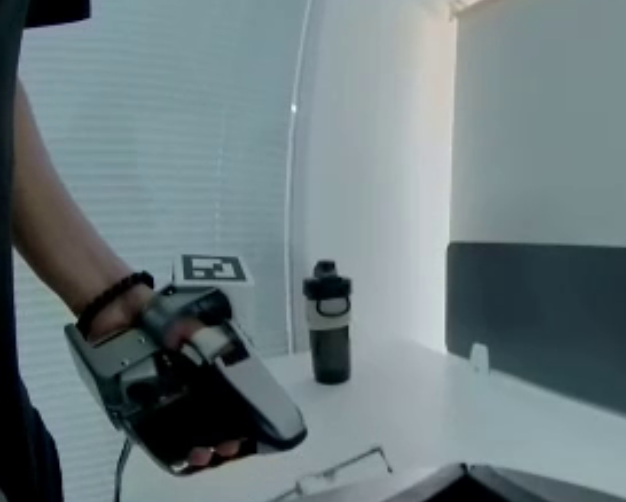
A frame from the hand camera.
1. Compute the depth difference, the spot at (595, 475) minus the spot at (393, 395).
-30.1 centimeters
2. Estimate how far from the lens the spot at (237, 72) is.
78.7 centimeters
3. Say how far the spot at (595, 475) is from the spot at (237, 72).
95.6 centimeters
